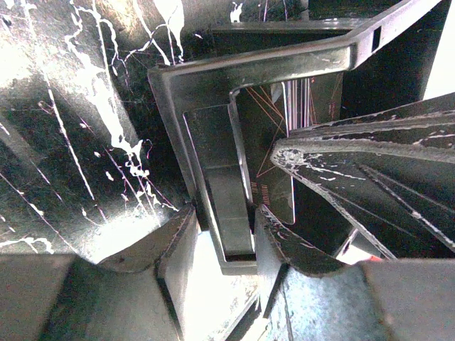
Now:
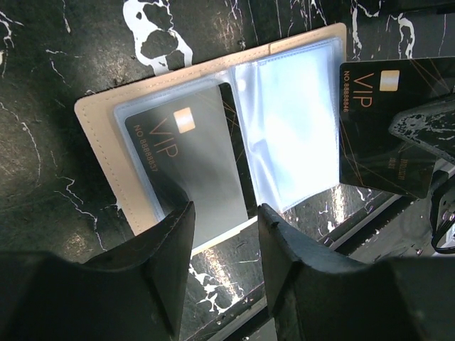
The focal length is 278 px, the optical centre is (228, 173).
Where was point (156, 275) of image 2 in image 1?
on the gripper
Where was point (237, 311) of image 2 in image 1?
out of view
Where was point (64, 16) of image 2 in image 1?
out of view
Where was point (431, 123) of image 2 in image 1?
moved
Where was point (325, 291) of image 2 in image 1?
on the gripper
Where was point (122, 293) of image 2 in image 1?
on the gripper
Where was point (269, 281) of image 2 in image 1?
on the gripper
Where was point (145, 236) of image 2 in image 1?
on the gripper
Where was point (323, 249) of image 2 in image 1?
on the gripper
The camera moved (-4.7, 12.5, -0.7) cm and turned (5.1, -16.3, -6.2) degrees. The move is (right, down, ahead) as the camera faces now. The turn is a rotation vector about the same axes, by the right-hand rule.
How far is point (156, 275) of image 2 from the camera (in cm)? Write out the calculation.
Match in image 1: it moves with the camera, so can't triangulate
Depth ~ 7.6 cm
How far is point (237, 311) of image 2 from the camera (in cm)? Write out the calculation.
Match in image 1: out of view, so can't triangulate
Depth ~ 22.6 cm
